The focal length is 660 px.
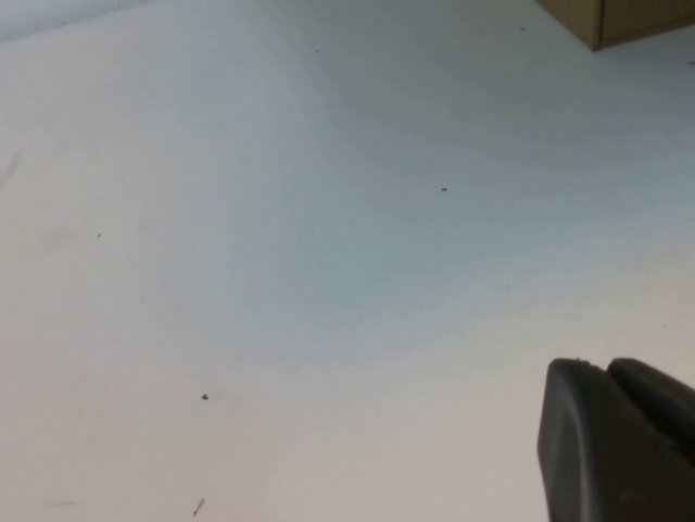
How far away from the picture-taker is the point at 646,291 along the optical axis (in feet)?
0.899

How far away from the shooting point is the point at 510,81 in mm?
409

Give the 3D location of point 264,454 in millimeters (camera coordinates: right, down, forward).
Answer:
(-34, 73, 260)

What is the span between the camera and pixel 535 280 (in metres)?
0.291

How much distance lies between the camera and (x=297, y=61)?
0.497 m

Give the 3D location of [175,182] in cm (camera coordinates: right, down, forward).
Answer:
(-11.0, -5.3, 41.6)

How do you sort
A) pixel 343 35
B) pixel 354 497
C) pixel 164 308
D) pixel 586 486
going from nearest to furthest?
pixel 586 486 < pixel 354 497 < pixel 164 308 < pixel 343 35

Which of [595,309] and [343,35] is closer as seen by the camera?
[595,309]

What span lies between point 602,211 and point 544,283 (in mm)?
52

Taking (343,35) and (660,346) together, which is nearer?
(660,346)

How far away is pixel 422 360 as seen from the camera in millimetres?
275

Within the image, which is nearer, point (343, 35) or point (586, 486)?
point (586, 486)

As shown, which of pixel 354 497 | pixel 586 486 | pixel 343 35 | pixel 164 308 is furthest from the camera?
pixel 343 35

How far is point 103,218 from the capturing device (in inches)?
15.96

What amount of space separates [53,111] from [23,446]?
1.075ft

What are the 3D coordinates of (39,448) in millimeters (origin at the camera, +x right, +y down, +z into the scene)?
(-134, 78, 288)

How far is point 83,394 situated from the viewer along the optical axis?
1.003 ft

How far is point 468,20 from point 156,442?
363mm

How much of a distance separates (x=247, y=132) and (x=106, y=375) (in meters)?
0.197

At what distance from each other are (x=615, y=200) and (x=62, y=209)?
1.072 ft

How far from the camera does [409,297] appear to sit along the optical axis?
0.301 m

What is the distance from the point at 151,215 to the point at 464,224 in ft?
0.617

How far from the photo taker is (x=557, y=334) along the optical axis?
269 mm
